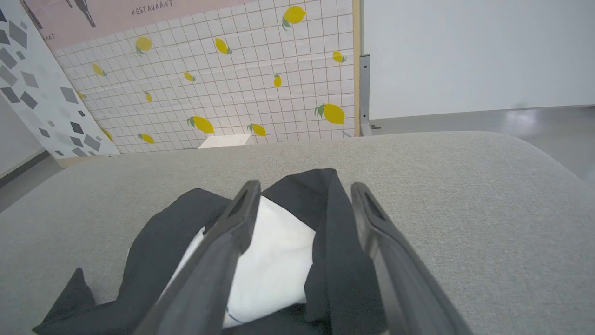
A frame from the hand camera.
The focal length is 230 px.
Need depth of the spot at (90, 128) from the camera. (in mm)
1142 mm
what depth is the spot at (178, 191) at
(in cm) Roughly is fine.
38 cm
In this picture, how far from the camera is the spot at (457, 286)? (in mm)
197 mm
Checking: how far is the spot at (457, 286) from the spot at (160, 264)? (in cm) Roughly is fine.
28 cm
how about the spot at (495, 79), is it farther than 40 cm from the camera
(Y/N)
Y
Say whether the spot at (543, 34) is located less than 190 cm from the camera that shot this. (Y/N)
Y
